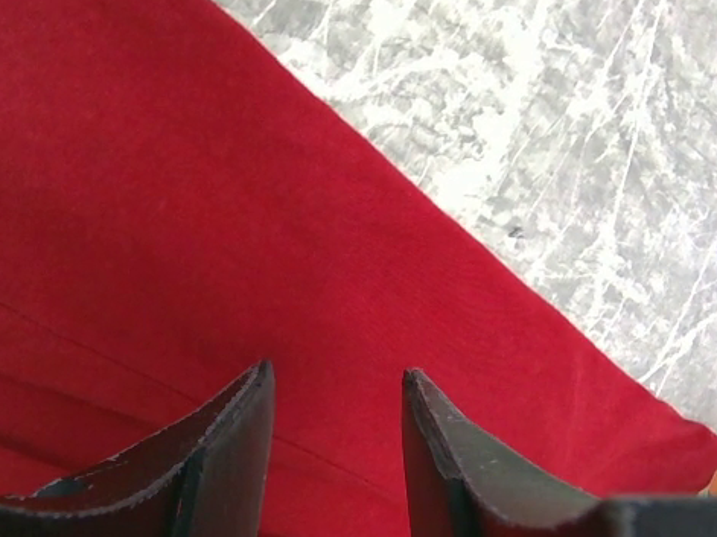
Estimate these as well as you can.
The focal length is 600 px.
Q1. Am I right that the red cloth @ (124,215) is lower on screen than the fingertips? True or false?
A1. False.

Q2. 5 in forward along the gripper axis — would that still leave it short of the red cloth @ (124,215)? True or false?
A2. false

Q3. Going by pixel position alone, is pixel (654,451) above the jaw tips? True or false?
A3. False.

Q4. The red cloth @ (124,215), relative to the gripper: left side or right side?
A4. The red cloth @ (124,215)? left.

